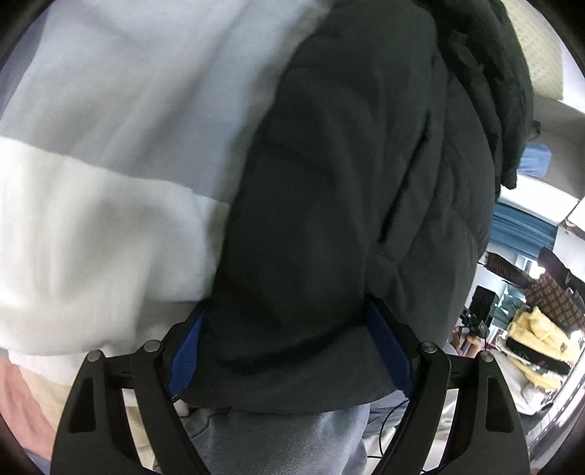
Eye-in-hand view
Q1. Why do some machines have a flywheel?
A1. A flywheel stores rotational energy and helps keep the machine's speed steady.

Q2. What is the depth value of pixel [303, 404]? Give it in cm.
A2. 10.1 centimeters

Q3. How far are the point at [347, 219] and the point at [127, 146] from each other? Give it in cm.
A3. 9.0 centimeters

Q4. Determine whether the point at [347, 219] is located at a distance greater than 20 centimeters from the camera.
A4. No

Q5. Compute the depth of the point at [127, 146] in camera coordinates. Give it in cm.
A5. 5.9 centimeters

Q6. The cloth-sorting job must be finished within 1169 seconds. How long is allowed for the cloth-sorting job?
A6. The job must be finished within 1169 seconds.

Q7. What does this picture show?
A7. A black gripper is held over a crumpled dark garment lying beside pale fabric, with more items in the background at the right.

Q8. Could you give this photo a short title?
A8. Dark clothing among rumpled fabrics

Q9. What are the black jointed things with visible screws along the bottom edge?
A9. Gripper fingers

